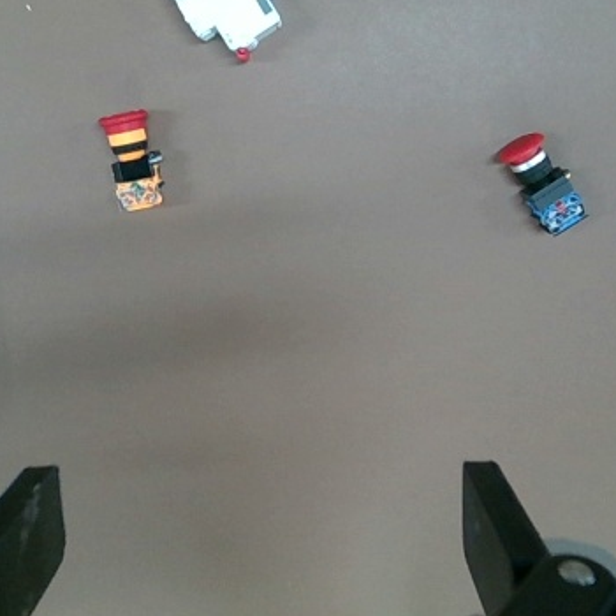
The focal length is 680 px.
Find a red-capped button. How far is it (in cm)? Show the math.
Position in the image: (520, 150)
Edge pixels: (504, 161), (542, 136)
Size in pixels = sqrt((542 - 504)^2 + (161 - 136)^2) = 45 px
Physical size: about 3.5 cm
Distance from the camera = focal length * physical size / size in pixels = 680 * 3.5 / 45 = 52.9 cm
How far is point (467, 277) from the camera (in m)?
0.574
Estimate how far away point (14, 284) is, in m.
0.580
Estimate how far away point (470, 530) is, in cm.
14.3
